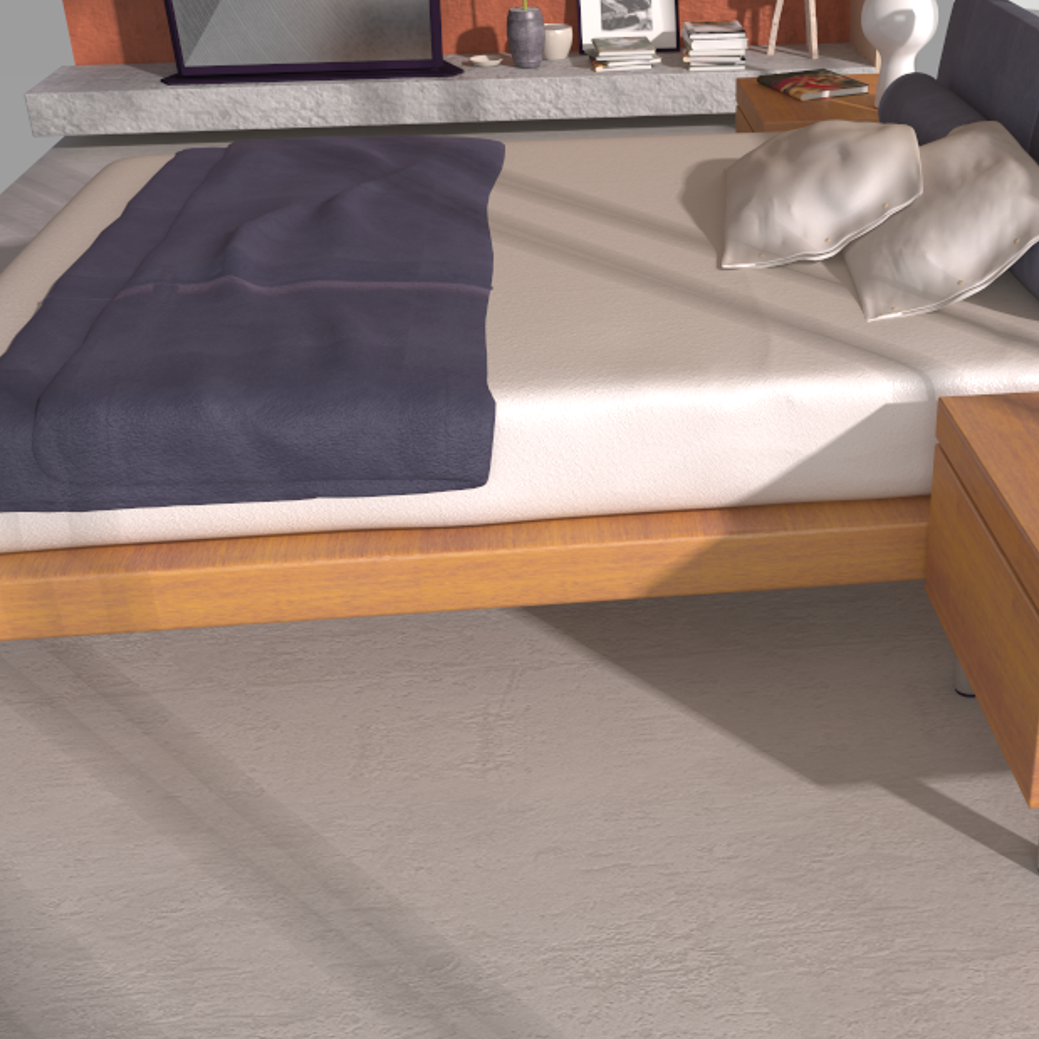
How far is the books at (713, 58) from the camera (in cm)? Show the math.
Edge pixels: (682, 59), (745, 59)
Actual size ≈ 27.7 cm
Size in pixels = 745 − 682 = 63 px
Focal length ≈ 1490 px
Distance from the camera = focal length × actual size ÷ size in pixels = 1490 × 27.7 ÷ 63 = 655.1 cm
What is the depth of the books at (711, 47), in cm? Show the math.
Edge pixels: (683, 49), (747, 45)
Actual size ≈ 28.1 cm
Size in pixels = √((747 − 683)² + (49 − 45)²) = 64 px
Distance from the camera = focal length × actual size ÷ size in pixels = 1490 × 28.1 ÷ 64 = 654.2 cm
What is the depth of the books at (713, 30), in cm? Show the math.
Edge pixels: (681, 29), (744, 32)
Actual size ≈ 27.5 cm
Size in pixels = √((744 − 681)² + (32 − 29)²) = 63 px
Distance from the camera = focal length × actual size ÷ size in pixels = 1490 × 27.5 ÷ 63 = 650.4 cm
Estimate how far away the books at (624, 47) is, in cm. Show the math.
Edge pixels: (594, 49), (653, 46)
Actual size ≈ 25.9 cm
Size in pixels = √((653 − 594)² + (49 − 46)²) = 59 px
Distance from the camera = focal length × actual size ÷ size in pixels = 1490 × 25.9 ÷ 59 = 654.1 cm
